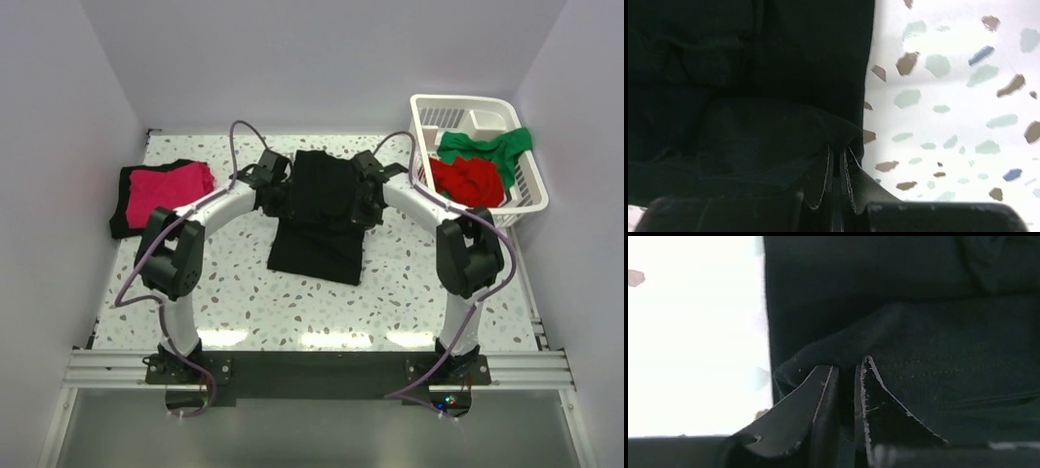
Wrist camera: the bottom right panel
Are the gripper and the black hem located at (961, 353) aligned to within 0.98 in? No.
